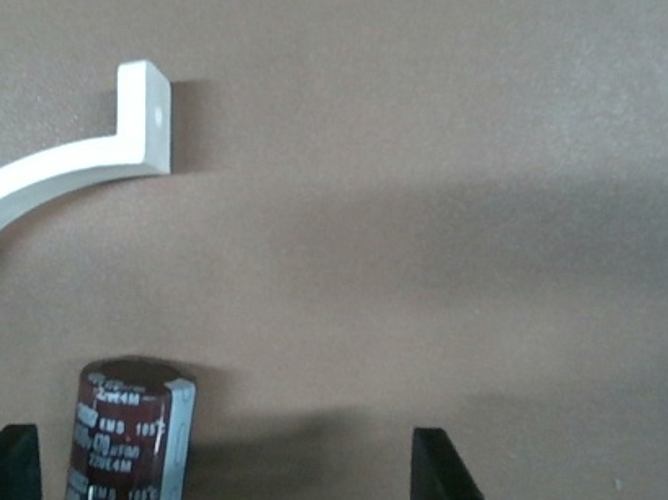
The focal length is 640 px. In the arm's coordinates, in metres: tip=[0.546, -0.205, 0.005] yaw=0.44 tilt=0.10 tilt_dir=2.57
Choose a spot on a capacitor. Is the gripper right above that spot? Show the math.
Capacitor: at (126, 466)
Going straight down, the gripper lands at: (230, 444)
Error right in the picture ~ -0.022 m
Error up in the picture ~ 0.005 m (measured parallel to the ground, though from here the point appears below the landing spot)
Picture right, in the arm's axes = (cos(yaw), sin(yaw)) = (cos(0.44), sin(0.44)) = (0.905, 0.426)
Picture up, in the arm's axes = (-sin(yaw), cos(yaw)) = (-0.426, 0.905)
Move = error right * picture right + error up * picture up = -0.022 * (0.905, 0.426) + 0.005 * (-0.426, 0.905) = (-0.022, -0.005) m
Goal = tip + move = (0.546, -0.205) + (-0.022, -0.005) = (0.524, -0.210) m
Distance to move = sqrt((-0.022)**2 + (-0.005)**2) = 0.023 m
Lined up (within 0.02 m)? 0.023 >= 0.02, so no
